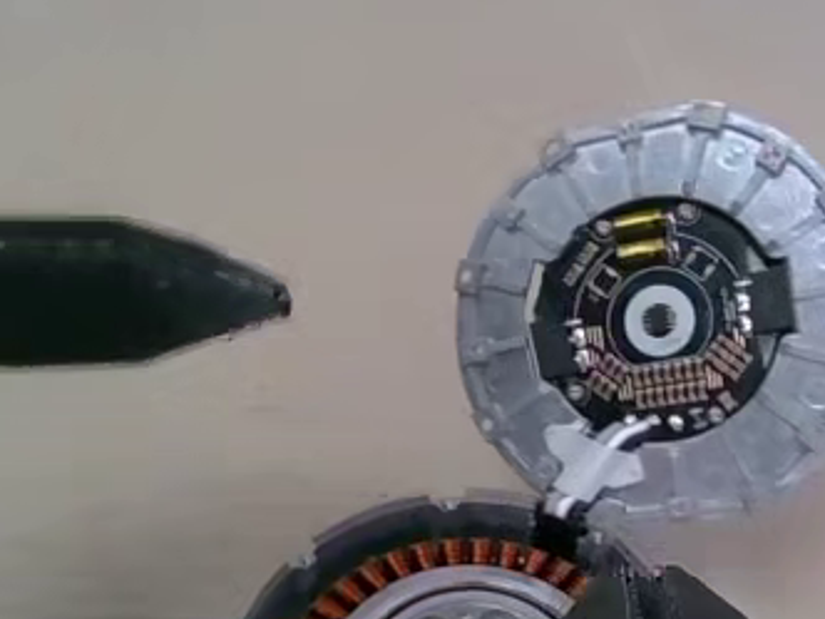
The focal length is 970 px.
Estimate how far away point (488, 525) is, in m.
0.22
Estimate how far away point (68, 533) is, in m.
0.23
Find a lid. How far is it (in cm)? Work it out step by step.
Position in the image: (672, 297)
Opposite edges: (667, 110), (667, 515)
Apparent span = 515 - 110 = 405 px
Actual span ≈ 8.7 cm
Depth = focal length · actual span / apparent span = 970 · 8.7 / 405 = 20.8 cm
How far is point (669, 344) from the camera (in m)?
0.21
